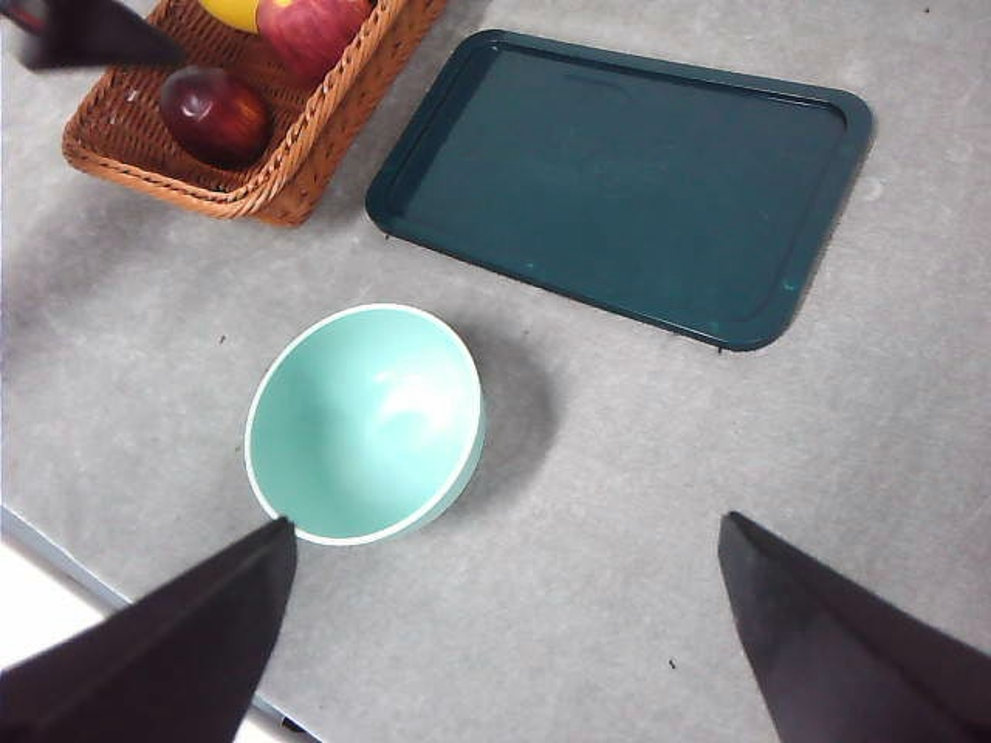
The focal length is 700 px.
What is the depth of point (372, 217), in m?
0.443
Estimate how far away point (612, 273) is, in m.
0.383
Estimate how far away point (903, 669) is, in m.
0.074
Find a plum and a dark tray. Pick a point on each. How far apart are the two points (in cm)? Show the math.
Plum: at (217, 116), depth ≈ 44.9 cm
Dark tray: at (620, 178), depth ≈ 40.7 cm
Gap across the image ≈ 25.6 cm
Depth gap = 44.9 − 40.7 = 4.2 cm
Total distance = √(gap across the image² + depth gap²) = √(25.6² + 4.2²) = 25.9 cm
